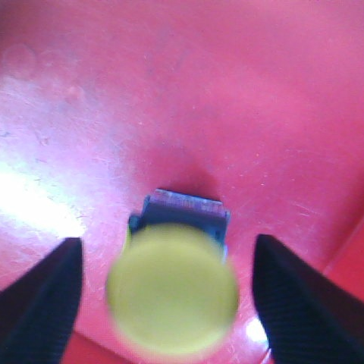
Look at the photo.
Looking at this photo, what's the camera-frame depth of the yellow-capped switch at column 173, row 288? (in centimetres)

10.9

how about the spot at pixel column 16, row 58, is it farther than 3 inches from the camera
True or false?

true

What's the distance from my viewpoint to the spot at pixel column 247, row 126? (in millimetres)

176

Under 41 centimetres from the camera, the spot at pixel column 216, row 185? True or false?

true

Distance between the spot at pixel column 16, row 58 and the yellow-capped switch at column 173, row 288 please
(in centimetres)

13.3

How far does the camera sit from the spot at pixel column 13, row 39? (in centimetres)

17.2

